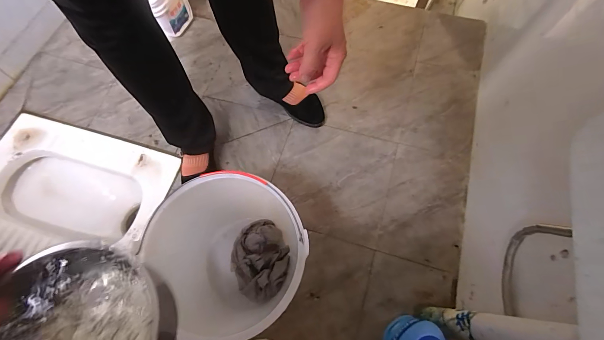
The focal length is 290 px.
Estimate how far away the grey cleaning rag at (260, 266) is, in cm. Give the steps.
Edge pixels: (260, 219), (260, 303)
Physical span ~ 19.2 cm
Span in the image = 303 - 219 = 84 px
Distance = focal length * physical span / span in the image = 290 * 19.2 / 84 = 66.3 cm
